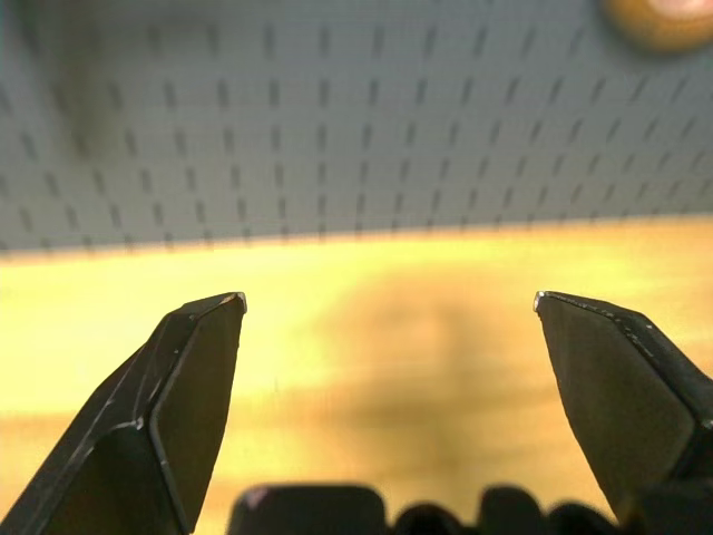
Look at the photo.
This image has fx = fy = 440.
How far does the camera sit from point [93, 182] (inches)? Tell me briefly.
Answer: 8.8 inches, roughly.
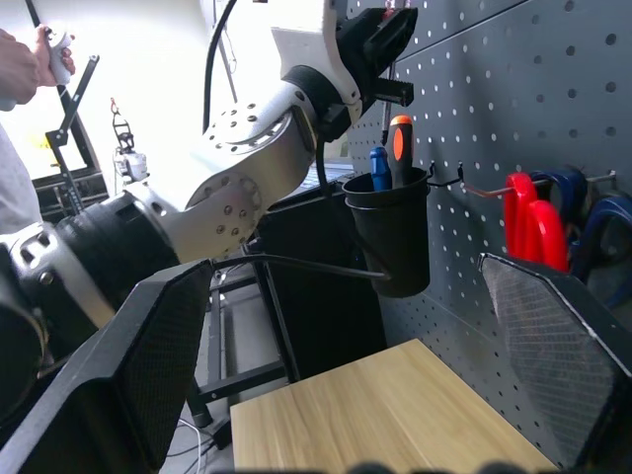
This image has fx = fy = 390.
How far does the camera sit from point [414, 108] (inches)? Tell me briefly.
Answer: 15.4 inches, roughly.
